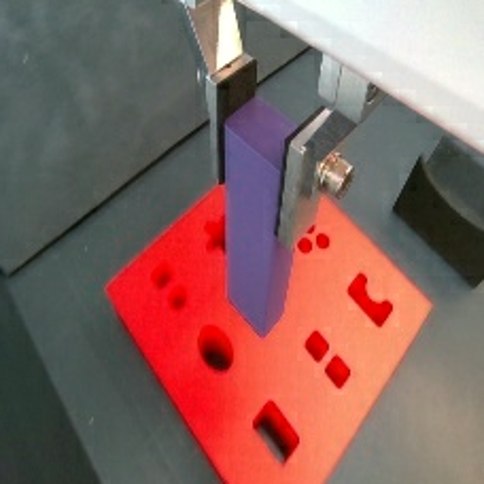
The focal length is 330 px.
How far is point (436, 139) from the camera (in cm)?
49.1
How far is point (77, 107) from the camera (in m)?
0.387
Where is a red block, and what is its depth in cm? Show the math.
Position in the image: (274, 415)
Edges: (185, 421), (369, 242)
Apparent span = √((369 - 185)² + (421 - 242)²) = 257 px
Physical span ≈ 22.8 cm
Depth = focal length × physical span / apparent span = 330 × 22.8 / 257 = 29.3 cm
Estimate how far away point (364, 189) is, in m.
0.447
